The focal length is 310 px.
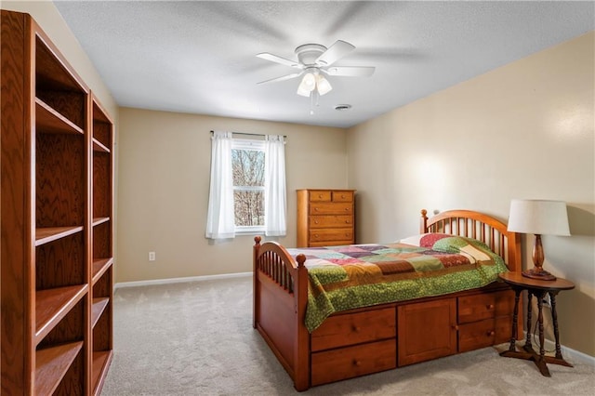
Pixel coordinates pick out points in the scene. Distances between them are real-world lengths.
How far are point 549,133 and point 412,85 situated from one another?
1422 millimetres

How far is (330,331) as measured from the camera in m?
2.10

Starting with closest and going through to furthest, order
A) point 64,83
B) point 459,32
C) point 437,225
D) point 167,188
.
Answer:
point 64,83 → point 459,32 → point 437,225 → point 167,188

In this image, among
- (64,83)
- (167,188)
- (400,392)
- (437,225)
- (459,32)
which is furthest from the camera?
(167,188)

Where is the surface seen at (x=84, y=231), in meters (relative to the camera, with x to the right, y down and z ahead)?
(-1.12, 0.17, 1.63)

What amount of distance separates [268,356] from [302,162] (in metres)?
3.53

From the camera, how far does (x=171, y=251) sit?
182 inches

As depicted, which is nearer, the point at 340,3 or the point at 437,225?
the point at 340,3

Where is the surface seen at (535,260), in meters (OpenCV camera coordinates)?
(1.92, 0.51, 2.50)

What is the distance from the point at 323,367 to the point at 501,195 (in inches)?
93.1

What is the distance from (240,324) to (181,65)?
2.61 metres

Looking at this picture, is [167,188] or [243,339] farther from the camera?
[167,188]

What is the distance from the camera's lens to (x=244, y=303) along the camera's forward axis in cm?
374

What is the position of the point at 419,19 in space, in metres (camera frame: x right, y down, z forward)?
(0.87, -1.27, 2.21)

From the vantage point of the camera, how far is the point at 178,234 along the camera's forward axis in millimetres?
4672

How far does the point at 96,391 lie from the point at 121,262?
2.78 m

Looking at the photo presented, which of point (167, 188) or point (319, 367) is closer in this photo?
point (319, 367)

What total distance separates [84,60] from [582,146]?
13.8 feet

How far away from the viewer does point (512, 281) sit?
239cm

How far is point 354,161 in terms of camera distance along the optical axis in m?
5.53

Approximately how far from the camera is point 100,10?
6.99 ft

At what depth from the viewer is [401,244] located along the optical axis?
11.7ft

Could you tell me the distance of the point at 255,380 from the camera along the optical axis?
2.15 meters
